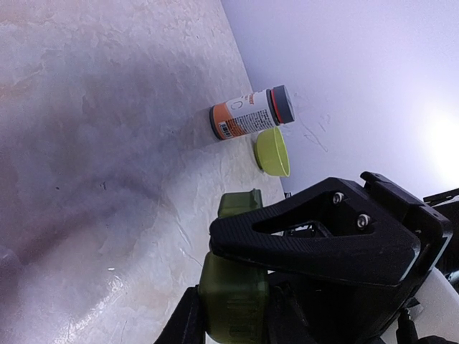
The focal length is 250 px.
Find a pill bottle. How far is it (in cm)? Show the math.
Location: (267, 109)
Opposite edges: (211, 124), (290, 102)
Apparent size = sqrt((290 - 211)^2 + (124 - 102)^2) = 82 px
Real size ≈ 11.0 cm
Depth = focal length * real size / apparent size = 250 * 11.0 / 82 = 33.5 cm
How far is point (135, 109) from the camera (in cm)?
20.1
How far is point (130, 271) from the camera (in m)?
0.16
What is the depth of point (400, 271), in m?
0.08
